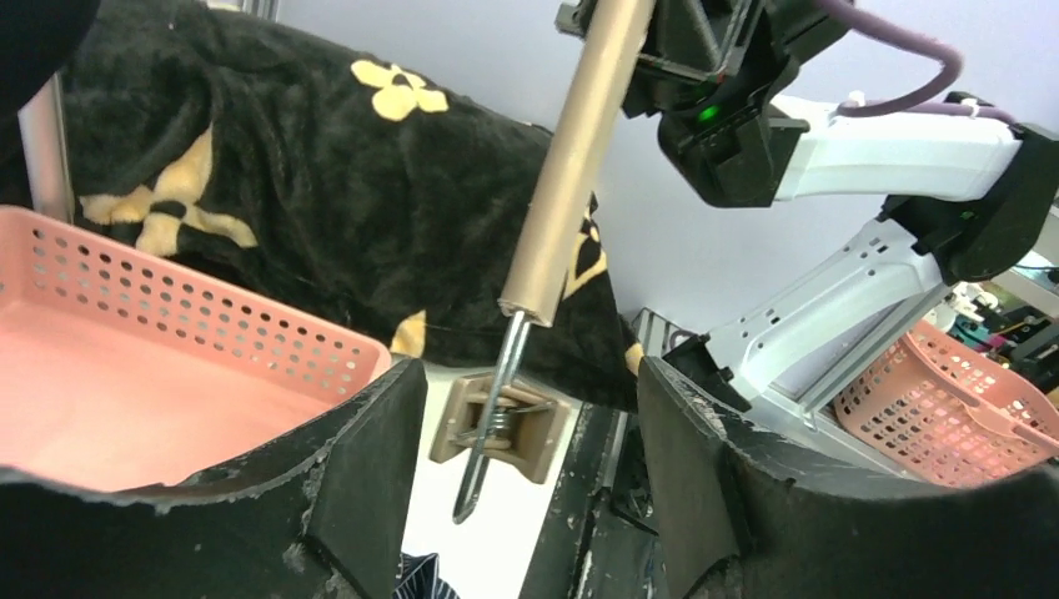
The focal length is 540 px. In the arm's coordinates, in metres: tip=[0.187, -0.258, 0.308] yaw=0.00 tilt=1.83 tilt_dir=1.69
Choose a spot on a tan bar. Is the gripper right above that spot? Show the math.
Tan bar: pixel (616, 36)
Where the gripper would land: (530, 368)
Offset right in the image ~ -0.009 m (measured parallel to the ground, though from here the point appears right of the landing spot)
Offset up in the image ~ 0.040 m
Image right, in the arm's axes = (cos(yaw), sin(yaw)) = (cos(0.00), sin(0.00)) = (1.000, 0.000)
Image up, in the arm's axes = (-sin(yaw), cos(yaw)) = (0.000, 1.000)
Move = offset right * image right + offset up * image up = -0.009 * (1.000, 0.000) + 0.040 * (0.000, 1.000) = (-0.009, 0.040) m
New position = tip + move = (0.187, -0.258) + (-0.009, 0.040) = (0.178, -0.218) m
Length of the move = sqrt((-0.009)**2 + 0.040**2) = 0.041 m
Lined up (within 0.02 m)? 0.041 >= 0.02, so no
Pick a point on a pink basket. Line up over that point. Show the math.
Pink basket: pixel (166, 368)
Where the gripper would land: (530, 368)
Offset right in the image ~ -0.197 m
Offset up in the image ~ 0.210 m
Image right, in the arm's axes = (cos(yaw), sin(yaw)) = (cos(0.00), sin(0.00)) = (1.000, 0.000)
Image up, in the arm's axes = (-sin(yaw), cos(yaw)) = (0.000, 1.000)
Move = offset right * image right + offset up * image up = -0.197 * (1.000, 0.000) + 0.210 * (0.000, 1.000) = (-0.197, 0.210) m
New position = tip + move = (0.187, -0.258) + (-0.197, 0.210) = (-0.010, -0.048) m
Length of the move = sqrt((-0.197)**2 + 0.210**2) = 0.288 m
Lined up before the move (within 0.02 m)? 0.288 >= 0.02, so no
